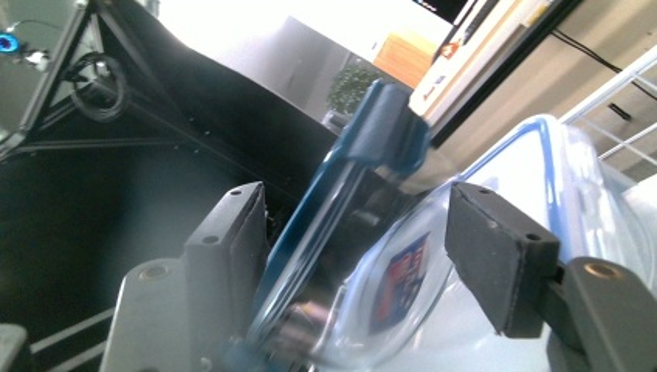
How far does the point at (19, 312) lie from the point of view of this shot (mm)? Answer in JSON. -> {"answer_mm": 1044}
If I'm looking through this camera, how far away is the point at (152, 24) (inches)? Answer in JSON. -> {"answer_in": 52.4}
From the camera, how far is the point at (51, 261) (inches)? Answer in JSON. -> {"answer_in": 44.8}
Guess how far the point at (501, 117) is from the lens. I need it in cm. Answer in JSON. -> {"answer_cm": 129.0}
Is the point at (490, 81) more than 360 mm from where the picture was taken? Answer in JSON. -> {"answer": true}
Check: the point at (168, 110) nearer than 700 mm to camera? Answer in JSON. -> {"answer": false}
